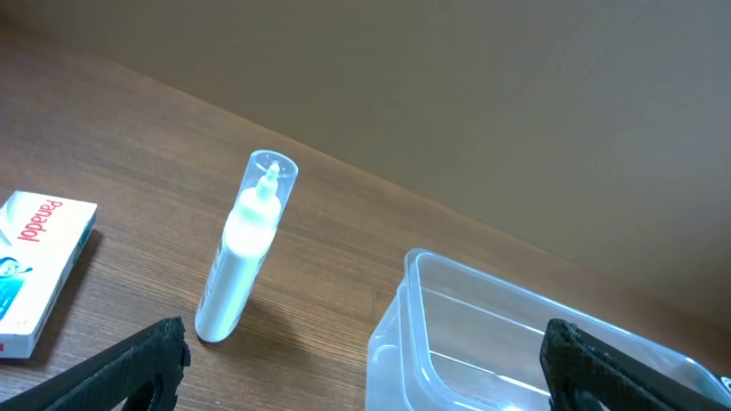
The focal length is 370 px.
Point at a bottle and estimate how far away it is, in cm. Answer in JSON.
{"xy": [270, 175], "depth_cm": 22.2}
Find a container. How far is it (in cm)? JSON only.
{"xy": [458, 336], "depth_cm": 31.3}
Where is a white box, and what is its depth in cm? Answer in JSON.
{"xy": [47, 222], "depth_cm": 24.9}
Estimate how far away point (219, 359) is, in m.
0.25
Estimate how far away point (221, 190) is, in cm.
40.9
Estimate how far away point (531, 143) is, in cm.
58.1
